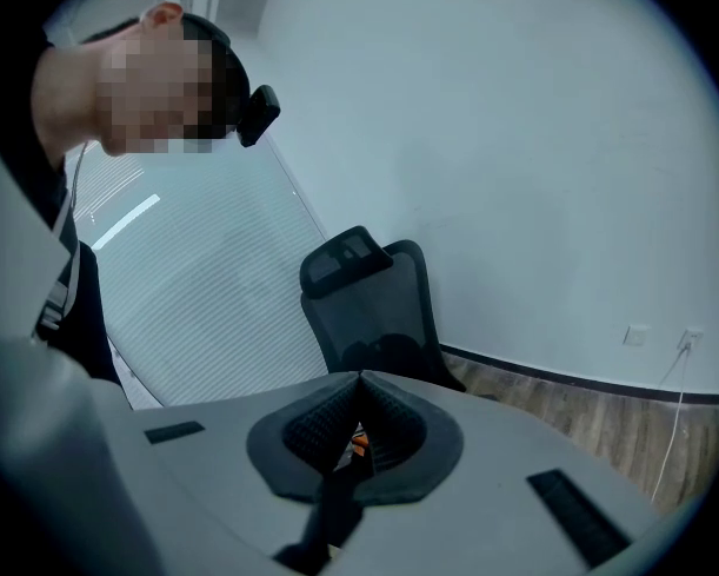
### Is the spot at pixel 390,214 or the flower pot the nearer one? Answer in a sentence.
I can't find the flower pot in this picture.

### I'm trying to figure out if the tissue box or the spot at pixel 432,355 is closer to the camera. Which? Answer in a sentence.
This image doesn't seem to have a tissue box in it.

### Can you see a chair? Write 1 for yes and 0 for no.
1

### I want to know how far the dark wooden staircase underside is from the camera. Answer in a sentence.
No dark wooden staircase underside in view, so I can't say.

